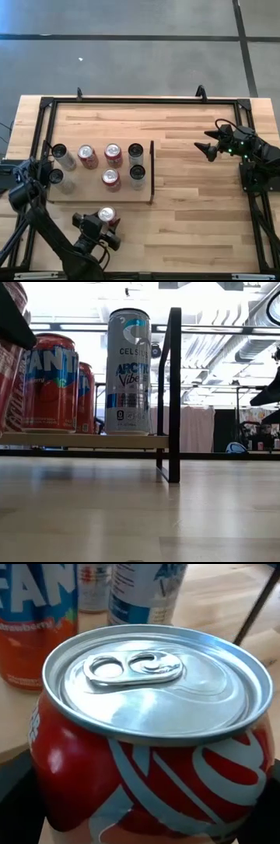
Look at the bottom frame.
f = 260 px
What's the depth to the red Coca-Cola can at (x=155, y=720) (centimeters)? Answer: 6.7 centimeters
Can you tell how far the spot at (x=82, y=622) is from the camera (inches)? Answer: 10.5 inches
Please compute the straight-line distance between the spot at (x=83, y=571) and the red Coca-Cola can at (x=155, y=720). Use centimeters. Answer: 22.9 centimeters
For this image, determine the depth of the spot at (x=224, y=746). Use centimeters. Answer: 6.6 centimeters
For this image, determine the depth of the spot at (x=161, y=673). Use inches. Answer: 3.2 inches
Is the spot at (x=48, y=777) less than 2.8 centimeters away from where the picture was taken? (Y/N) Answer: N
